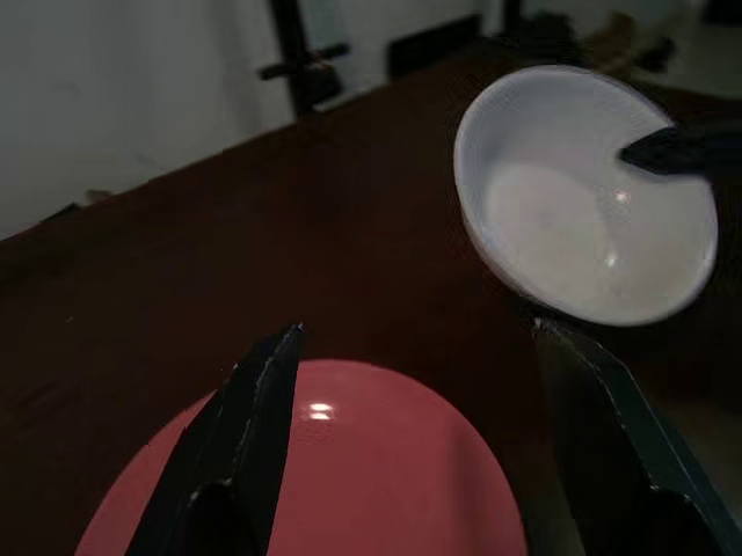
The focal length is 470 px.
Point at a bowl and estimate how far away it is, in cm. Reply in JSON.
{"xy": [586, 226], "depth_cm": 29.2}
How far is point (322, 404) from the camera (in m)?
0.27
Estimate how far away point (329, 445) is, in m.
0.25
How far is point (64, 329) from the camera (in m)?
0.36
